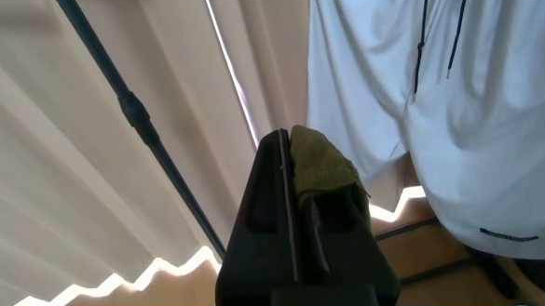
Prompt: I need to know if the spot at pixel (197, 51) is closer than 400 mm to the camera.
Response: Nope.

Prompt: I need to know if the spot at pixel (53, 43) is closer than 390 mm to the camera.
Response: Nope.

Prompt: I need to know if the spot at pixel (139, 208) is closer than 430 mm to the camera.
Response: Nope.

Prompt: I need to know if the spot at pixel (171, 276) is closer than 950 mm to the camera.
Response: Nope.

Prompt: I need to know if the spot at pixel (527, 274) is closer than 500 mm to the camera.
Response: Nope.

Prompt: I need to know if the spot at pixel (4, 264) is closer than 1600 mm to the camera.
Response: Yep.

